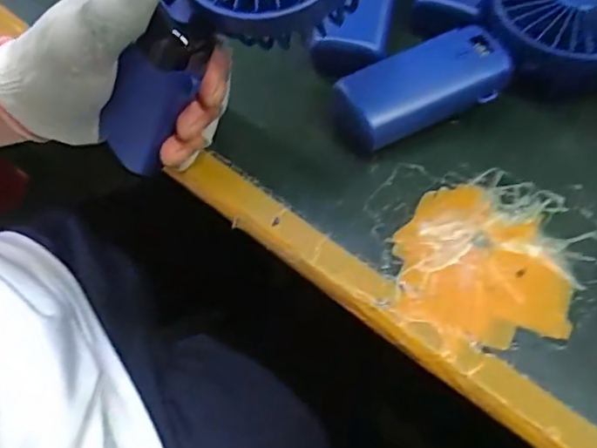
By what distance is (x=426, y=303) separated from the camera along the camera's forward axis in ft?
0.85

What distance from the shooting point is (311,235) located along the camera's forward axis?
28.1cm

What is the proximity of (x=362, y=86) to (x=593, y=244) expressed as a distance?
0.473ft

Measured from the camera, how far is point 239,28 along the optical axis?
0.744ft

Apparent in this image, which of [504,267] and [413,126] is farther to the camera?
[413,126]

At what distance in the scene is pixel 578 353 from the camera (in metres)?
0.25

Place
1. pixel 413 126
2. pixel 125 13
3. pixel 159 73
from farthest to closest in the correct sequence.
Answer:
pixel 413 126
pixel 159 73
pixel 125 13

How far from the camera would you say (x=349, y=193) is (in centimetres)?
29.4

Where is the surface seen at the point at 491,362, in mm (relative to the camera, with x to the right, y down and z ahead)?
(87, 62, 246)

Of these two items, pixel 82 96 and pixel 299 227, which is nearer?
pixel 82 96

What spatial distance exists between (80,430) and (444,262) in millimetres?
236

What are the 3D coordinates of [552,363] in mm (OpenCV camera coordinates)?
(114, 62, 244)

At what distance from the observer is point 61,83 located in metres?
0.25

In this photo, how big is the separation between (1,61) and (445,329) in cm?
24.6

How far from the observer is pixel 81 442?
32.2 cm

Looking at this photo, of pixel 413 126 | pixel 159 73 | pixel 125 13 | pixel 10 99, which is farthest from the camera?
pixel 413 126

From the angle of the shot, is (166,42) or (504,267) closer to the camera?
(166,42)

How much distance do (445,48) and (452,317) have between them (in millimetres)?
145

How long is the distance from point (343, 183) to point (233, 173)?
6.1 cm

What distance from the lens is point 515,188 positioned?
0.29 metres

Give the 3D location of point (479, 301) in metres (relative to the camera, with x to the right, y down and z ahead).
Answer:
(0.086, 0.036, 0.258)

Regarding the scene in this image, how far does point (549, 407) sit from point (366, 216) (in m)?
0.12

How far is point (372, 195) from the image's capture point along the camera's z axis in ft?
0.95
